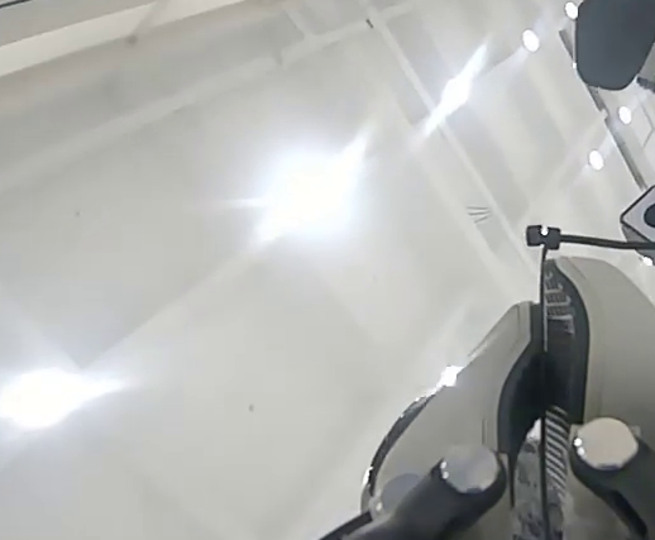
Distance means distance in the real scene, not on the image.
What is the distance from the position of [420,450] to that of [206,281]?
10.020ft

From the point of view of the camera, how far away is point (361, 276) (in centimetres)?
345.2

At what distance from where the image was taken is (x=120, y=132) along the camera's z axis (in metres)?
3.134

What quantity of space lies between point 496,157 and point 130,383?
2.790 m

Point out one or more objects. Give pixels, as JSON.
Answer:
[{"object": "zip tie", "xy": [539, 237]}]

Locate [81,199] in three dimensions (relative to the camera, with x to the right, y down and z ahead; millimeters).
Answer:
(-929, -293, 2989)

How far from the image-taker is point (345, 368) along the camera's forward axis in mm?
3277

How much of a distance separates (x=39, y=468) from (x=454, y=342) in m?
2.035

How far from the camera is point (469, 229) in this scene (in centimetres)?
389.6

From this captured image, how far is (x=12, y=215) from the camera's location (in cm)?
288.1

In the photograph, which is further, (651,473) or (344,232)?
(344,232)

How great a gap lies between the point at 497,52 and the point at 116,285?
10.839 ft

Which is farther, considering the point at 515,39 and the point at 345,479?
the point at 515,39

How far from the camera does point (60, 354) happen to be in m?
2.818

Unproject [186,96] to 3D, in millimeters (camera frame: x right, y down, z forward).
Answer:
(-605, -852, 3297)

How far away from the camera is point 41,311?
2.830 m

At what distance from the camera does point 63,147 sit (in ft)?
9.903

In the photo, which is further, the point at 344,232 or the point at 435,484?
the point at 344,232
